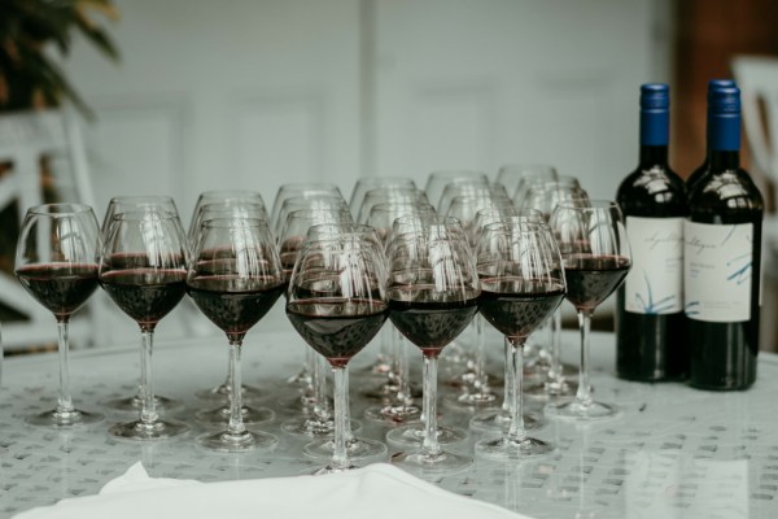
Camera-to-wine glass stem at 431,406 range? 1.78m
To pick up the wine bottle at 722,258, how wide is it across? 0.07m
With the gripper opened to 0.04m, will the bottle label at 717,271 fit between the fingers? no
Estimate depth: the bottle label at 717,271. 1.94m
